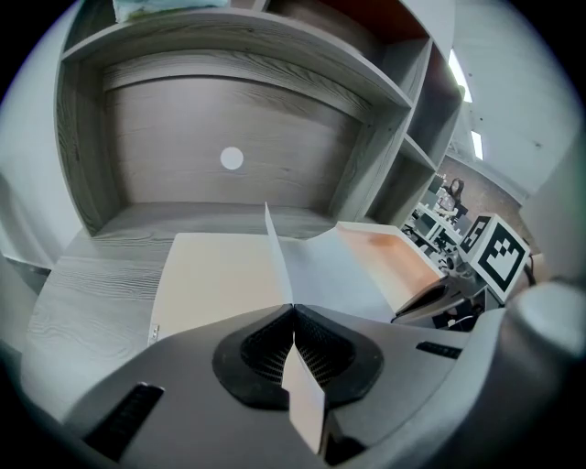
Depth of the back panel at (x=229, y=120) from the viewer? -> 215 mm
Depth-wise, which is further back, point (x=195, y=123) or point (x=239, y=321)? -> point (x=195, y=123)
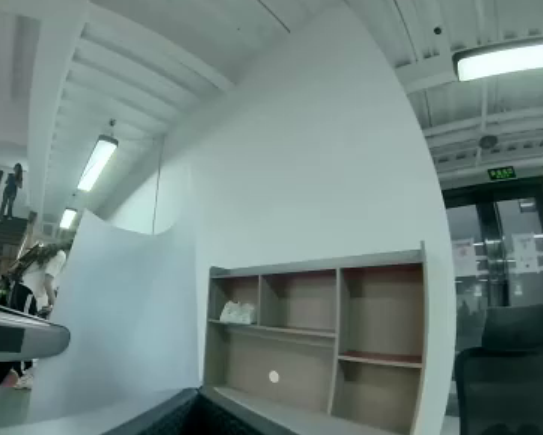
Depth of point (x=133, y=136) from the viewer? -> 2233 mm
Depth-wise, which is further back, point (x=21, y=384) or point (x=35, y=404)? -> point (x=21, y=384)
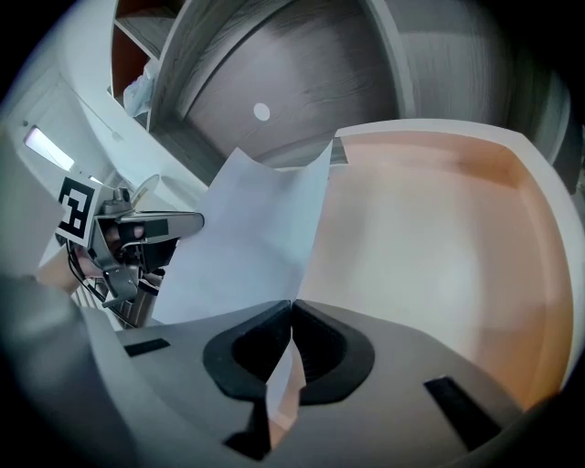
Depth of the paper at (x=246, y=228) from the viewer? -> 188 mm
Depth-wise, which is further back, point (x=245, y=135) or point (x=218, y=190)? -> point (x=245, y=135)
